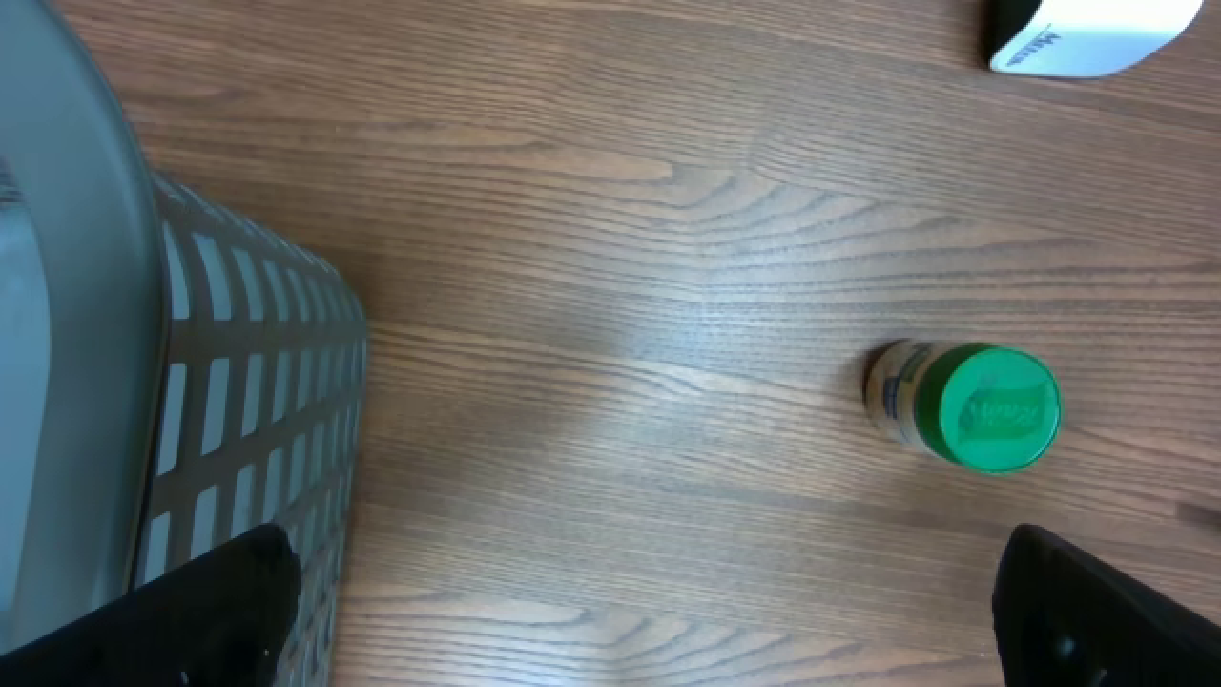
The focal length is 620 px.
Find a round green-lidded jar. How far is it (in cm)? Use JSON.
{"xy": [960, 397], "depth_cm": 29.7}
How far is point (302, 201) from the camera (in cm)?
37.0
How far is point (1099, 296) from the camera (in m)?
0.400
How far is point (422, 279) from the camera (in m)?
0.376
